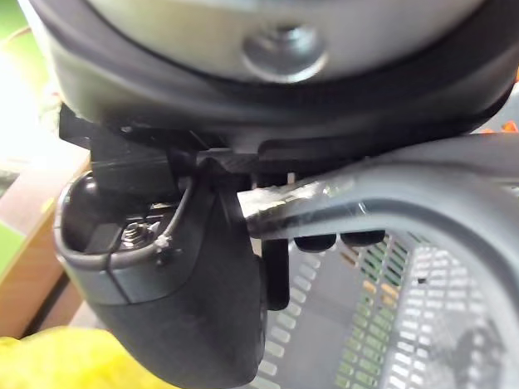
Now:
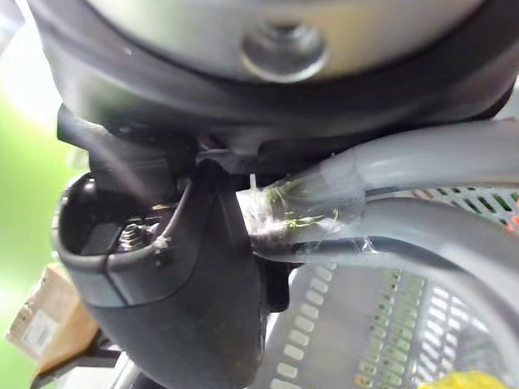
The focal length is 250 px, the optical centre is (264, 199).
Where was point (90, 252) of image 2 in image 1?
on the gripper
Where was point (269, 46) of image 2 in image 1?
moved
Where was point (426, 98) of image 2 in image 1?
on the gripper
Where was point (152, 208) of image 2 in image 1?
moved
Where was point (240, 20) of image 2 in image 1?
moved
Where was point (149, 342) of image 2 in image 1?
on the gripper
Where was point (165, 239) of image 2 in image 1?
moved
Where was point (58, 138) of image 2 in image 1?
moved
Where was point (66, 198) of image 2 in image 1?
on the gripper
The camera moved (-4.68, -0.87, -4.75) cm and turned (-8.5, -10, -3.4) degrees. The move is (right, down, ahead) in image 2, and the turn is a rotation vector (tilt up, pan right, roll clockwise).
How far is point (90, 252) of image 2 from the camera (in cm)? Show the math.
Same point in image 1: it moves with the camera, so can't triangulate
Depth by eye ≈ 5.8 cm
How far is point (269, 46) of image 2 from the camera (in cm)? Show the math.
Same point in image 1: it moved, so can't triangulate
Depth by eye ≈ 4.5 cm
